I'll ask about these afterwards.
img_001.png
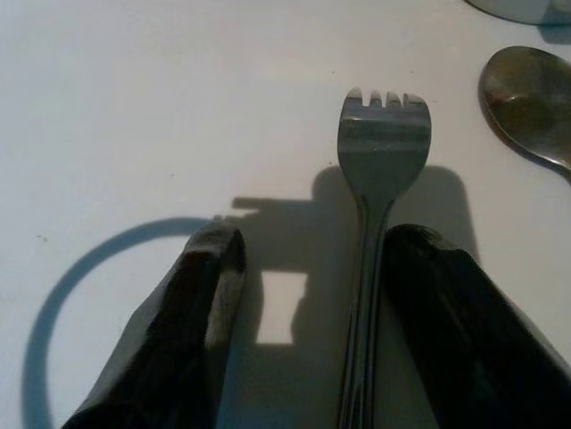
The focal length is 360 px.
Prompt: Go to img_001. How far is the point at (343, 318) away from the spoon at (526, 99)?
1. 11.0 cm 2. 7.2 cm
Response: 1. 11.0 cm

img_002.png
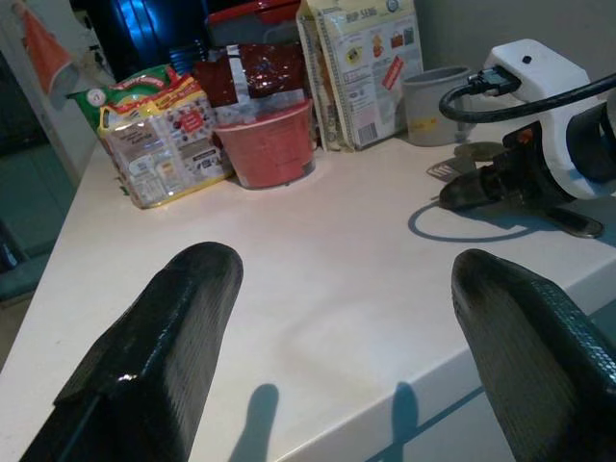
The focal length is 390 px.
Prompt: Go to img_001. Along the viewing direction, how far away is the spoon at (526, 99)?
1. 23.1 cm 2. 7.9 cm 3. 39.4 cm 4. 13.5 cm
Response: 4. 13.5 cm

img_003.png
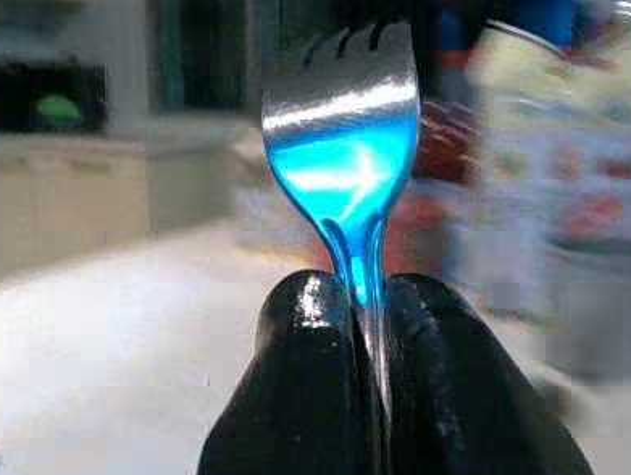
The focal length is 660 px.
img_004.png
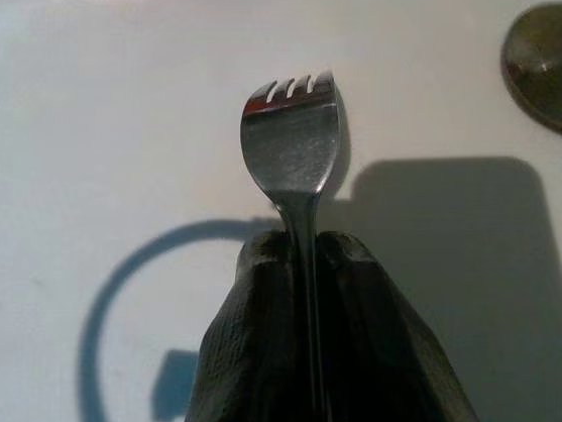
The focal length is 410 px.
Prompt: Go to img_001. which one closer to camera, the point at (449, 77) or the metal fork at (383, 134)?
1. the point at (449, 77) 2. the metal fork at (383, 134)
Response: 2. the metal fork at (383, 134)

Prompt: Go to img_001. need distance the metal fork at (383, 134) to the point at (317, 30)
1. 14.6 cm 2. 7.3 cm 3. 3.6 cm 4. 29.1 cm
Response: 2. 7.3 cm

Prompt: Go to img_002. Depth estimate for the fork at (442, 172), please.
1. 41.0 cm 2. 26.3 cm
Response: 1. 41.0 cm

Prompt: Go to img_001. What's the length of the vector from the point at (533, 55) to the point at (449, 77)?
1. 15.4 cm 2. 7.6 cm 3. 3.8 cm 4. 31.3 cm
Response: 3. 3.8 cm

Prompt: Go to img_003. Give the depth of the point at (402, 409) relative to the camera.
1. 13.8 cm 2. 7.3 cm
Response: 2. 7.3 cm

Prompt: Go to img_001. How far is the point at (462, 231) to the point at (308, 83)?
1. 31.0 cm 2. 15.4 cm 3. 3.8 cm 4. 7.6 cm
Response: 4. 7.6 cm

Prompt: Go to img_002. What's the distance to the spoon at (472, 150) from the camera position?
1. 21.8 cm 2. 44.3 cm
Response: 2. 44.3 cm

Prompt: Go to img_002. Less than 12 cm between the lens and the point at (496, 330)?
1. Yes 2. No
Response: 1. Yes

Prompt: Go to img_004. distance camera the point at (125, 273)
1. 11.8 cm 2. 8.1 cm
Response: 1. 11.8 cm

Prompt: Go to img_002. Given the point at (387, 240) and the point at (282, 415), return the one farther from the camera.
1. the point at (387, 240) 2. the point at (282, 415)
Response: 1. the point at (387, 240)

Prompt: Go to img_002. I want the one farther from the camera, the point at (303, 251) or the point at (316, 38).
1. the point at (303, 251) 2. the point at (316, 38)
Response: 2. the point at (316, 38)

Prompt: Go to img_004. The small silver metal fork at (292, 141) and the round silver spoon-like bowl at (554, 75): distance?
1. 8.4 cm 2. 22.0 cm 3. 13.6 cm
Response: 1. 8.4 cm

